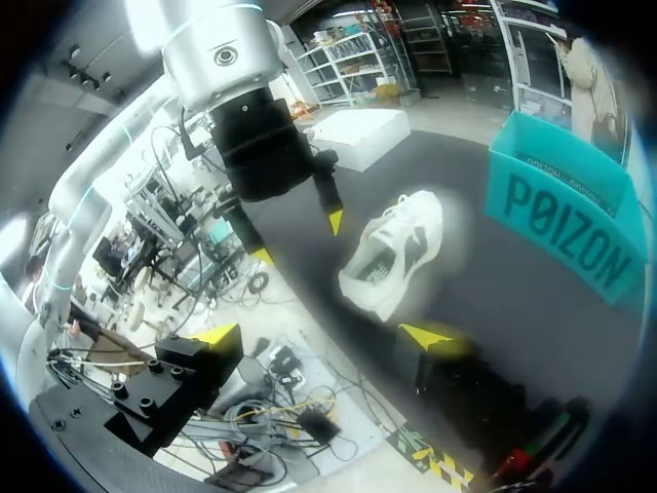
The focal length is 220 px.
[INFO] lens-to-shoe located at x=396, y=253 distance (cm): 31.5
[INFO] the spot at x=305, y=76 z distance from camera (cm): 390.5
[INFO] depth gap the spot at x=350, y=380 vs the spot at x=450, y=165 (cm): 38.5
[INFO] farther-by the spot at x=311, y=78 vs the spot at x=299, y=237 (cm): 341.2
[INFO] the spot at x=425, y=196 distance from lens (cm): 39.1
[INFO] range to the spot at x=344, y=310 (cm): 39.0
